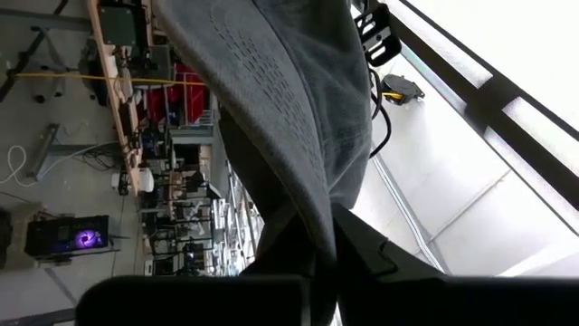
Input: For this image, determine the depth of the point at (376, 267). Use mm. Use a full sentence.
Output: Seen from the camera, the point at (376, 267) lies at a depth of 60 millimetres.
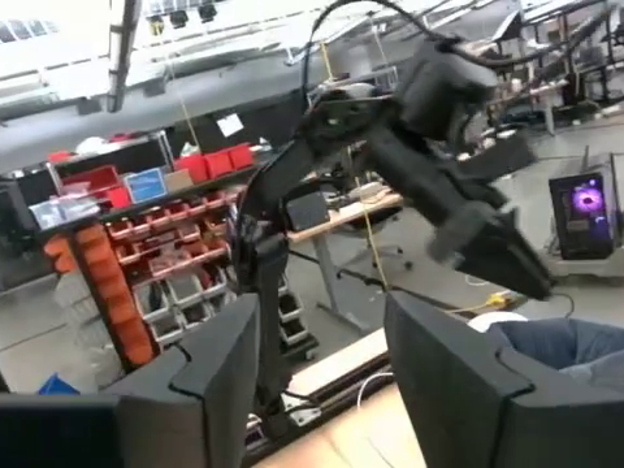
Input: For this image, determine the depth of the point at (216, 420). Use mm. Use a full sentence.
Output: Seen from the camera, the point at (216, 420) lies at a depth of 62 millimetres.
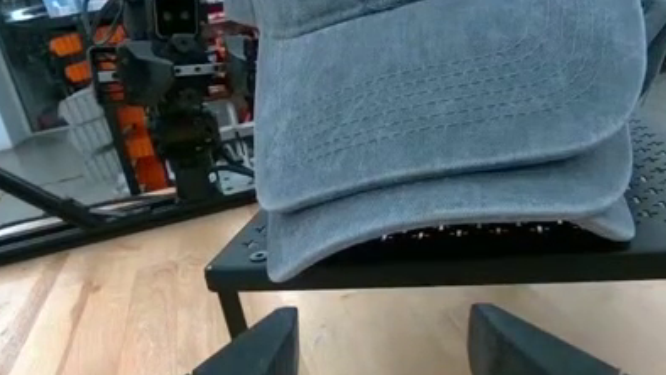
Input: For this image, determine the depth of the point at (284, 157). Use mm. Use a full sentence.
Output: Seen from the camera, the point at (284, 157) lies at a depth of 203 millimetres.
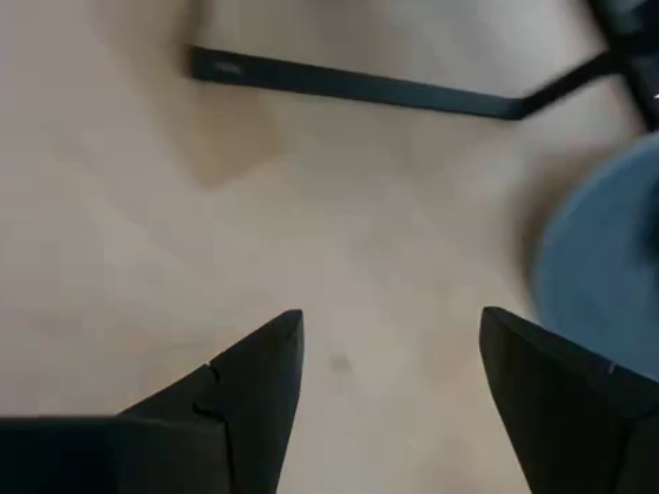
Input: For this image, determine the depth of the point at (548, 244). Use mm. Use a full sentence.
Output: Seen from the camera, the point at (548, 244) lies at a depth of 260 millimetres.
